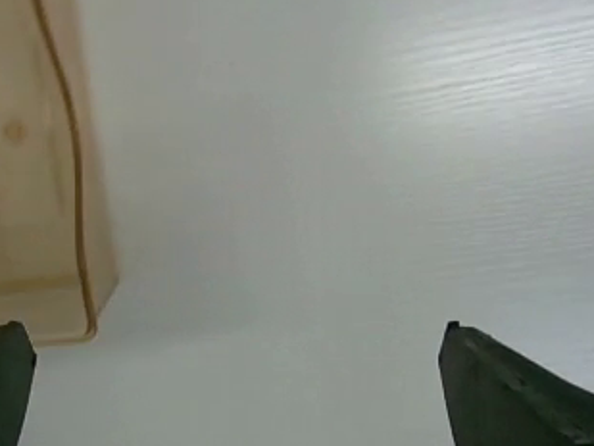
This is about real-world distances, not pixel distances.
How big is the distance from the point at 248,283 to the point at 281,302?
1.7 cm

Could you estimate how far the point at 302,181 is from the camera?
33.2cm

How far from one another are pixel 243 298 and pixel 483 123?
131 mm

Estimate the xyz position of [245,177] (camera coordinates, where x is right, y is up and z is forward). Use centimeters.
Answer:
(-2.3, 2.0, 33.1)

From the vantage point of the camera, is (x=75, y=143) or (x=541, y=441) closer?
(x=541, y=441)

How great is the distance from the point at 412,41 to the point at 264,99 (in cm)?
6.7

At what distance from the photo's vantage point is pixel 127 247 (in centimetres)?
33.6

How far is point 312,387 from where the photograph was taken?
1.158 ft

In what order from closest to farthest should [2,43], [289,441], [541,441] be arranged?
1. [541,441]
2. [2,43]
3. [289,441]

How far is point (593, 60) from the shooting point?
325 mm

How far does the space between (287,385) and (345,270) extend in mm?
62

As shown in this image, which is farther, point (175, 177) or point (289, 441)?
point (289, 441)

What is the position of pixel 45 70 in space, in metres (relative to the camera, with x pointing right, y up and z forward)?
(-0.107, 0.065, 0.317)

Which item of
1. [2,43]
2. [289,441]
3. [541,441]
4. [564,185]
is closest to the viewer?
[541,441]

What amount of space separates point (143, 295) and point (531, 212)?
17.8 centimetres

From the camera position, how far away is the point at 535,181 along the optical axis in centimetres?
33.5

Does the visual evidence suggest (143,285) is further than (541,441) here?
Yes

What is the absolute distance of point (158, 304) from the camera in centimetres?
34.2

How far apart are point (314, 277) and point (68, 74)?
0.139m

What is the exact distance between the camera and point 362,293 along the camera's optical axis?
1.128 ft

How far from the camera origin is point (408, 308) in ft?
1.136

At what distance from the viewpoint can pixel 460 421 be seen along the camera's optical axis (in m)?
0.135

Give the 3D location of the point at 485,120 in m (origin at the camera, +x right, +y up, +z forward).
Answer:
(0.081, 0.044, 0.329)
